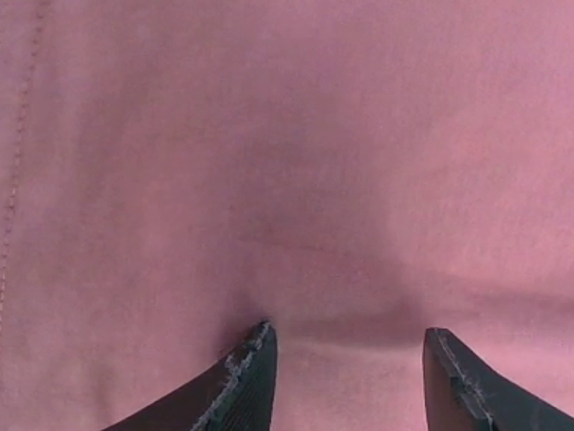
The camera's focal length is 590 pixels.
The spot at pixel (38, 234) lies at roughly 13.8 centimetres from the camera.
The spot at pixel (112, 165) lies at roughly 13.8 centimetres from the camera.
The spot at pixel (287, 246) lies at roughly 15.0 centimetres from the camera.
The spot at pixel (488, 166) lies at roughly 15.7 centimetres from the camera.
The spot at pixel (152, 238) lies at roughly 14.4 centimetres from the camera.
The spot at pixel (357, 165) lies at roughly 14.9 centimetres from the camera.
